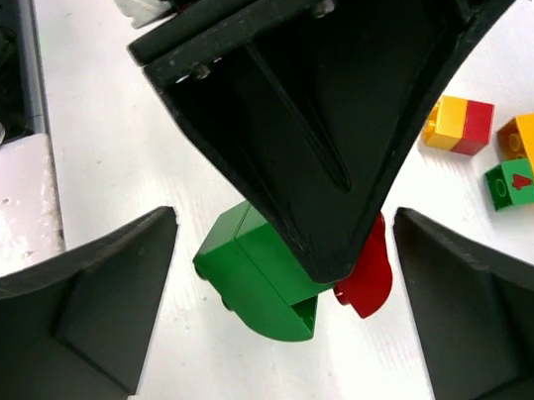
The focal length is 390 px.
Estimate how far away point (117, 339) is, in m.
0.10
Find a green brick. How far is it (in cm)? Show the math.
Pixel: (257, 276)
Edges: (211, 228), (313, 330)
Apparent size = √((313 - 211)² + (330 - 228)²) = 144 px
True size ≈ 5.2 cm
Distance from the camera = focal length × true size / apparent size = 390 × 5.2 / 144 = 14.1 cm
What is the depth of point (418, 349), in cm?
27.2
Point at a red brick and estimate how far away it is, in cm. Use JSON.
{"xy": [368, 276], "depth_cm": 12.8}
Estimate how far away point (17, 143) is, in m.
0.35
